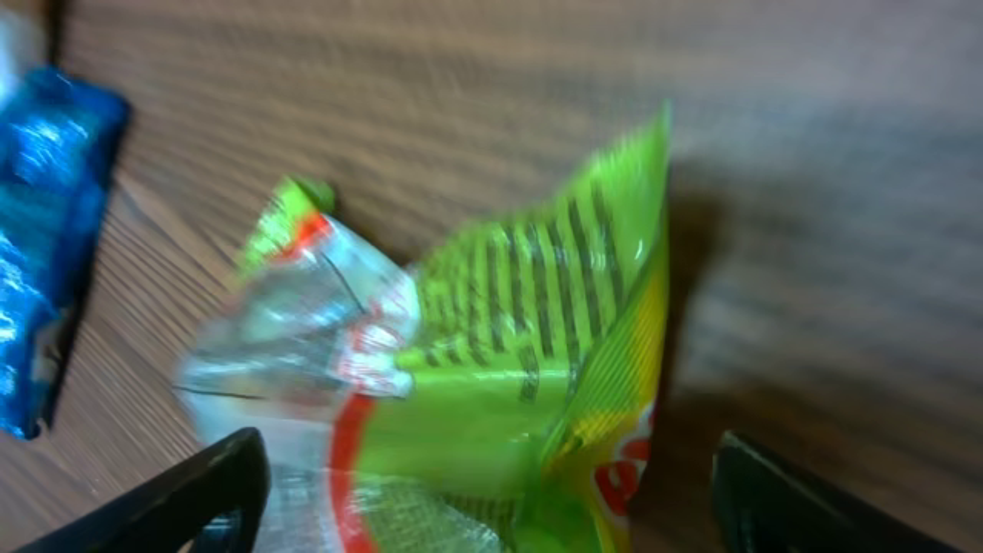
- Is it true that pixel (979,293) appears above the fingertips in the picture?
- yes
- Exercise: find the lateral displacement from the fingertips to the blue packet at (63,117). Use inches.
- left: 7.2 in
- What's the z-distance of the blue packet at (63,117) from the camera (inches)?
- around 8.4 in
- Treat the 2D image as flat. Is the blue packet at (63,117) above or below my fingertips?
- above
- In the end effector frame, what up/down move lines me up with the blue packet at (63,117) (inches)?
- up: 1.7 in
